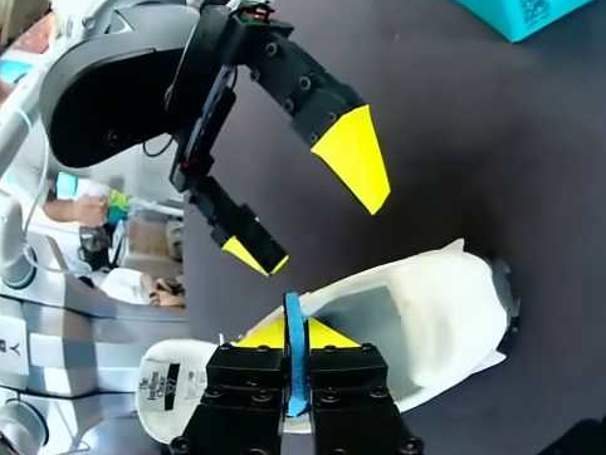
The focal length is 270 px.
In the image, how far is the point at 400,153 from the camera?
0.214 meters

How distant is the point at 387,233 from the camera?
214 millimetres

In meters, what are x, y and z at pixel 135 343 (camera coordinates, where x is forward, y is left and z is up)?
(0.584, 0.470, -0.331)

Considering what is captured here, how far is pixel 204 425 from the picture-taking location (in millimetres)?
53

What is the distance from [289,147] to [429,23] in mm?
234

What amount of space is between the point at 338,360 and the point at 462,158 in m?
0.174

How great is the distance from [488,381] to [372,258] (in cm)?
14.2

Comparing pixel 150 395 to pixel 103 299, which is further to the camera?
pixel 103 299

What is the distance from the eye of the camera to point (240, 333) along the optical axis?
33.9 centimetres

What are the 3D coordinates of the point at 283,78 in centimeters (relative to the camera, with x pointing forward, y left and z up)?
(8.9, 0.7, 5.6)

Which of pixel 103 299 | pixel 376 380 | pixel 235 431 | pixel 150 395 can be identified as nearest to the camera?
pixel 235 431

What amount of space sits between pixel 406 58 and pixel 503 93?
112mm

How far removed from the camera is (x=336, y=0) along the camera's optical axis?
0.315 meters

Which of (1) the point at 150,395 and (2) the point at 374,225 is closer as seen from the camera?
(1) the point at 150,395

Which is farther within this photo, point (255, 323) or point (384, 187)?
point (255, 323)

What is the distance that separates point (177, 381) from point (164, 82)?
17.7 cm

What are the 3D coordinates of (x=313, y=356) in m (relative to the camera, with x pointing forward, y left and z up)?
(0.084, -0.004, -0.045)

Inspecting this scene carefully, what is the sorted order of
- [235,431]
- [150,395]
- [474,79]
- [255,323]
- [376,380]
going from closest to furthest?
[235,431], [376,380], [150,395], [474,79], [255,323]

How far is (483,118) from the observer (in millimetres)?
160

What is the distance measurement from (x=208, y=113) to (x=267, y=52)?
0.198ft

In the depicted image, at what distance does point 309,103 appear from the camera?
8.6 centimetres

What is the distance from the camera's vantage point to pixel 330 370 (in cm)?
7.5

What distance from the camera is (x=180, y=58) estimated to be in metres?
0.100
